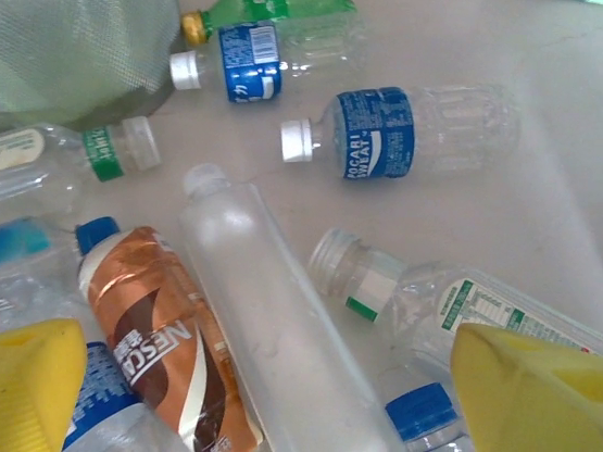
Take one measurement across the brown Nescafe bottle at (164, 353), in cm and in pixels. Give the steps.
True size ≈ 5.5 cm
Edge pixels: (124, 374), (220, 326)
Size in pixels = √((220 - 124)² + (374 - 326)²) = 107 px
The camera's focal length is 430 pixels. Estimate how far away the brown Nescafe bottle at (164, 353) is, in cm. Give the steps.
Distance from the camera = focal length × true size / size in pixels = 430 × 5.5 / 107 = 22.1 cm
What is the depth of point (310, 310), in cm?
22.5
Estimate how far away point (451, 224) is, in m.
0.304
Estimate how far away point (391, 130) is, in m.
0.281
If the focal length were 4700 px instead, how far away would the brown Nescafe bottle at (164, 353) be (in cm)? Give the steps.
Distance from the camera = focal length × true size / size in pixels = 4700 × 5.5 / 107 = 241.6 cm
